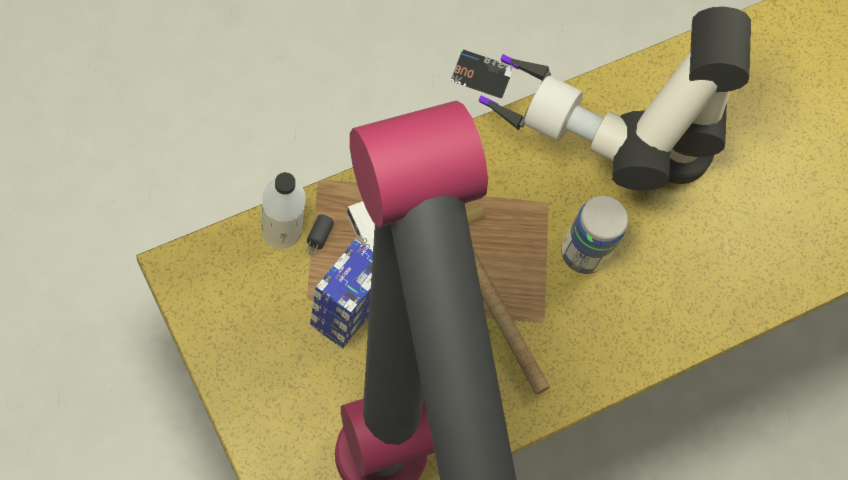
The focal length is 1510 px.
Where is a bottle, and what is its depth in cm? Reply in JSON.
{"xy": [282, 211], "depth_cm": 222.9}
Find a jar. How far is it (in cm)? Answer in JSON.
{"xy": [594, 234], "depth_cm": 226.3}
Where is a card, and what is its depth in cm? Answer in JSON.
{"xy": [482, 73], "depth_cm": 233.3}
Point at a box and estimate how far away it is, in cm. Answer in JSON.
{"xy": [344, 295], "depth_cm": 215.5}
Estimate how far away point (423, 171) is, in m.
1.483
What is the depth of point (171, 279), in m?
2.316
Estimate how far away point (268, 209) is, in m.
2.236
